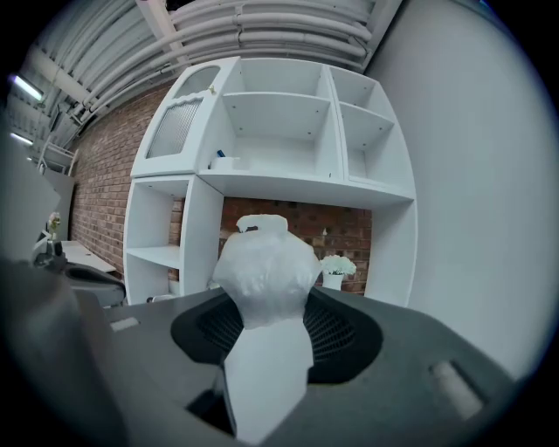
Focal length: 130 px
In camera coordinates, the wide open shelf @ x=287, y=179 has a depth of 325 millimetres.
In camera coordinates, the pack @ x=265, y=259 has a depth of 76 millimetres.
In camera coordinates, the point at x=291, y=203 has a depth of 626 millimetres.
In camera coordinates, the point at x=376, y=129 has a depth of 409 millimetres.
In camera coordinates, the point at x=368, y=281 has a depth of 526 millimetres.
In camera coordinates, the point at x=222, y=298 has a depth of 66 millimetres.
